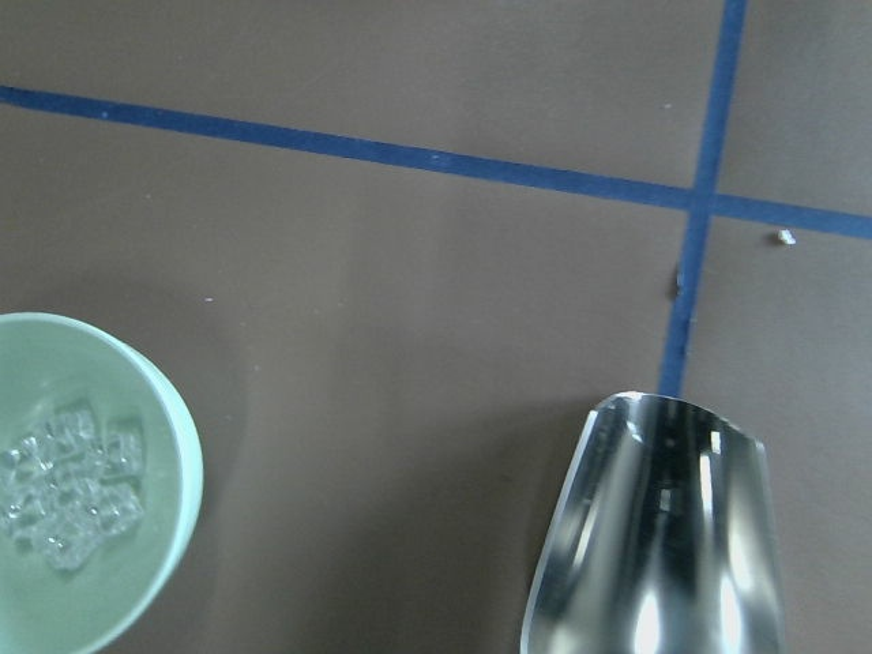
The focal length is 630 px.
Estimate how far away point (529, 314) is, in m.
0.288
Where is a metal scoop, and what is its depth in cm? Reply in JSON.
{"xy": [676, 530], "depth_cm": 25.7}
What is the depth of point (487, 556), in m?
0.280
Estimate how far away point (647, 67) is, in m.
0.294
